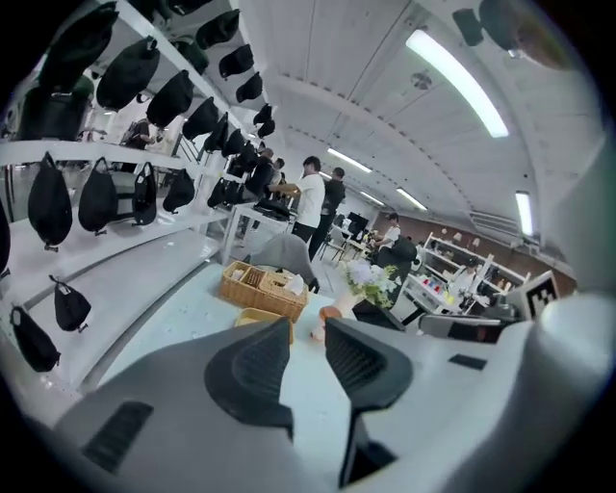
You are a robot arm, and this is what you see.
### Between the spot at (404, 256) and the spot at (357, 223), how much farther out is the latter, in inches?
162 inches.

### Between the spot at (300, 265) and the spot at (191, 253), how much farther out is the latter, in inches?
8 inches.

### Between the spot at (349, 266) and the spot at (342, 214), how much farther out is the latter, in inches?
188 inches.

### In this photo, does the spot at (298, 249) lie less than 60 inches from the point the shot was taken from? Yes or no?
Yes.

### Determine the distance from the spot at (349, 266) to the spot at (357, 223). Use inches.
201 inches.

### Could you work out the distance between the spot at (342, 214) and the spot at (300, 265), in inches?
180 inches.

